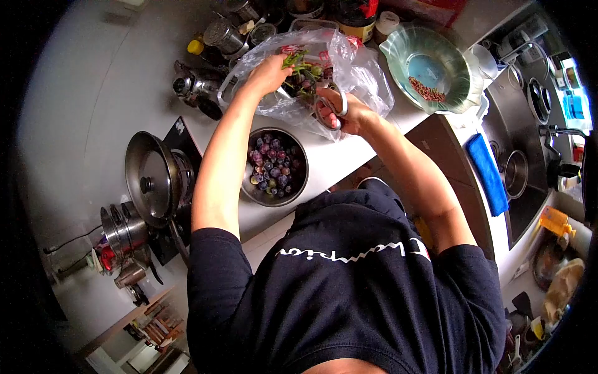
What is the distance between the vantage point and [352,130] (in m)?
0.320

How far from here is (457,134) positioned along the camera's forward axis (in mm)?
407

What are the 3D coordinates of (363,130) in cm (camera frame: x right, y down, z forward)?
(9.9, -8.2, 30.8)

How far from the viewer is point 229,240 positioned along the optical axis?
21.8 cm

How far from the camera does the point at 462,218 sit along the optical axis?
20.6cm

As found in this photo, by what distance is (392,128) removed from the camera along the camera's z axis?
0.918 ft

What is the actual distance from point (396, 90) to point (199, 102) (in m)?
0.536

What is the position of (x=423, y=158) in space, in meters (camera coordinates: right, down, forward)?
(0.185, -0.032, 0.259)

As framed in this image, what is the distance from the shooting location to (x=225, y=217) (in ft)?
0.765

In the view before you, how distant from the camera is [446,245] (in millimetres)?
194

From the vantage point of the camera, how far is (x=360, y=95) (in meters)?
0.339

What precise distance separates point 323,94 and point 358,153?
21.2 centimetres

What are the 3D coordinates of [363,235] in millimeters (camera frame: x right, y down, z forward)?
(86, 84, 269)

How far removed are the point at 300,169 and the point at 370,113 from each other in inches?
9.02

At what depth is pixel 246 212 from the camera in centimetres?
51.2

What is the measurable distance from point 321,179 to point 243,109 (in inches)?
11.53

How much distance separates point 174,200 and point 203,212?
0.348m
